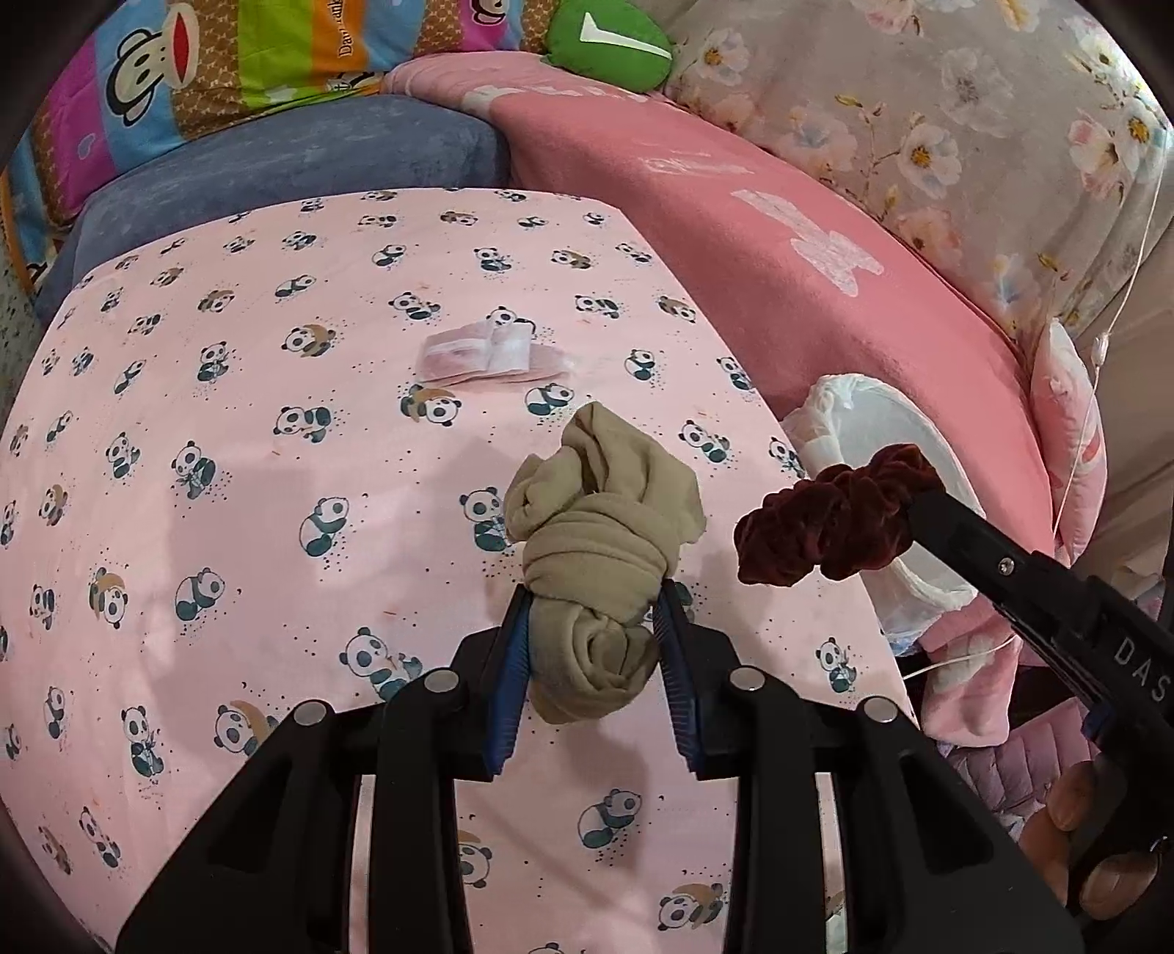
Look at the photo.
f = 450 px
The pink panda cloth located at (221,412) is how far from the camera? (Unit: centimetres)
around 19 centimetres
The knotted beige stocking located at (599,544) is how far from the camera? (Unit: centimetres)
around 11 centimetres
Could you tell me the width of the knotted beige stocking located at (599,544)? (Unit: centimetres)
around 4 centimetres
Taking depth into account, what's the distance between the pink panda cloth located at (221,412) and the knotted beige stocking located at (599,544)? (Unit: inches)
around 9 inches
